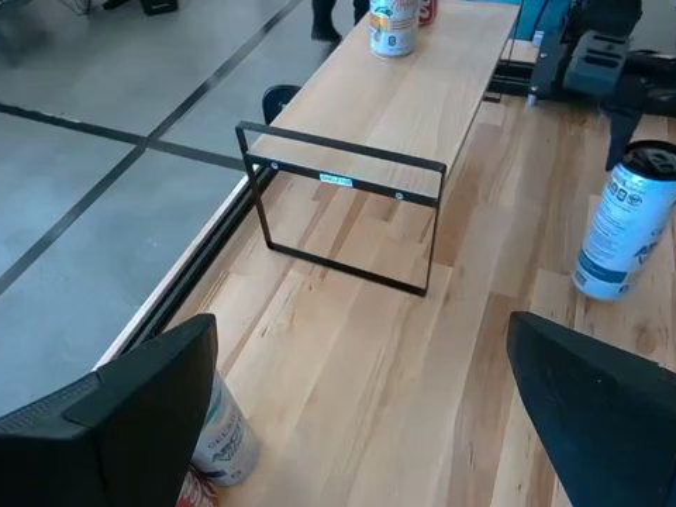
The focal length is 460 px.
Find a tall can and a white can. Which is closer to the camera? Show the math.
Tall can: at (649, 180), depth ~ 36.0 cm
White can: at (383, 30), depth ~ 53.0 cm
Comparison: 36.0 < 53.0
Closer: tall can
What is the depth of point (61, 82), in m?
2.728
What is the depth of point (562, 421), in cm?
8.5
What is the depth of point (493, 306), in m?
0.488
